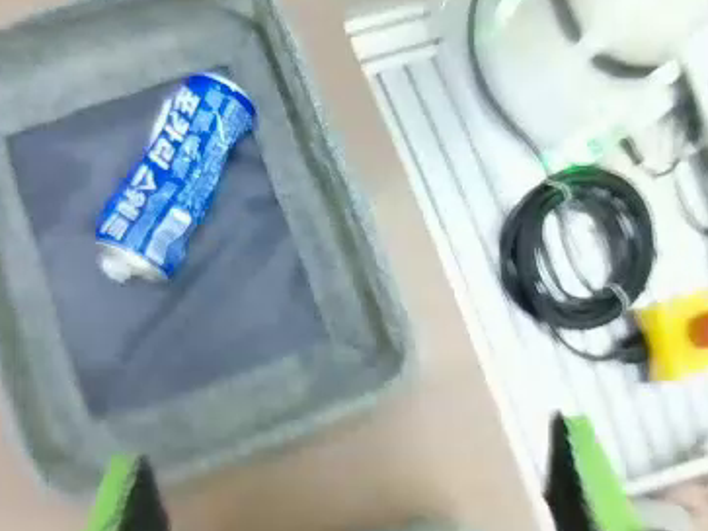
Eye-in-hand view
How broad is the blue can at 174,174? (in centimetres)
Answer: About 5.0 centimetres
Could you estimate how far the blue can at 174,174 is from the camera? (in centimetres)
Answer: About 41.7 centimetres
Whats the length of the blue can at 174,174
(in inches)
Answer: About 5.5 inches
